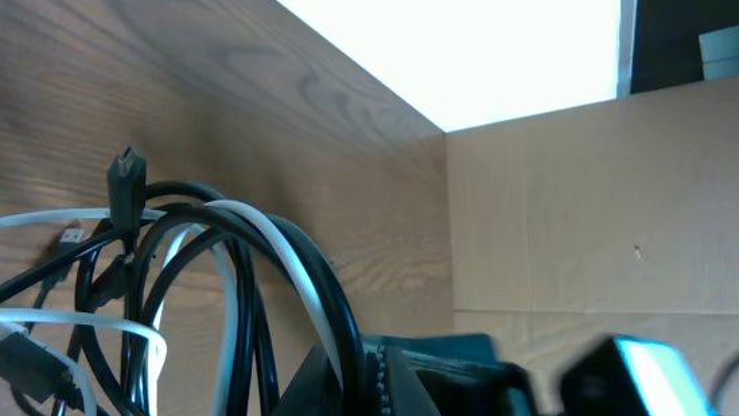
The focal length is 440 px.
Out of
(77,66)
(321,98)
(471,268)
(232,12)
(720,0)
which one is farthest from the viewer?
(471,268)

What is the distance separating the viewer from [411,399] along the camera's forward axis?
2.70 inches

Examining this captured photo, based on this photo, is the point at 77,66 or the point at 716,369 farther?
the point at 716,369

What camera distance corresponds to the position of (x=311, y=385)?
0.073 m

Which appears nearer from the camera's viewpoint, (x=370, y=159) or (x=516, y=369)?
(x=516, y=369)

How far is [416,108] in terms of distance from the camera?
2.926ft

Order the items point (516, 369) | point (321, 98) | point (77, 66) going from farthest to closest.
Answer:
point (321, 98), point (77, 66), point (516, 369)

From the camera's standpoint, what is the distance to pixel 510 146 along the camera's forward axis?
3.148 ft

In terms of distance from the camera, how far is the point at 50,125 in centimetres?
28.7

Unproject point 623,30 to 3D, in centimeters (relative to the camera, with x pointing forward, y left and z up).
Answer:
(65.4, -37.4, 26.2)

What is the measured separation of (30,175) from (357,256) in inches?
16.63

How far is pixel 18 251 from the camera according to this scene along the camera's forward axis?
263 mm

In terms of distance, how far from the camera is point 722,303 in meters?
0.748

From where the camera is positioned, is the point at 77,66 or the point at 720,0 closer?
the point at 77,66

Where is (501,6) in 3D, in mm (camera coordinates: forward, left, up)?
(562, -167, 256)

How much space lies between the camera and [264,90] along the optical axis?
0.486 meters

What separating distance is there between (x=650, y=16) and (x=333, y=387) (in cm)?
84.0

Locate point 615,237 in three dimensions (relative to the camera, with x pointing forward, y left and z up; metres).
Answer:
(0.838, -0.467, -0.056)

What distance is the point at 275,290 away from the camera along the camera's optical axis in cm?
47.0

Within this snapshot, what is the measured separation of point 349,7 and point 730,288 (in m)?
0.768

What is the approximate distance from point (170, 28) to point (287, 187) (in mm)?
200

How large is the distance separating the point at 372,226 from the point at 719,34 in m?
0.710

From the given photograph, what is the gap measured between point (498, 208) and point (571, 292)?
223 mm
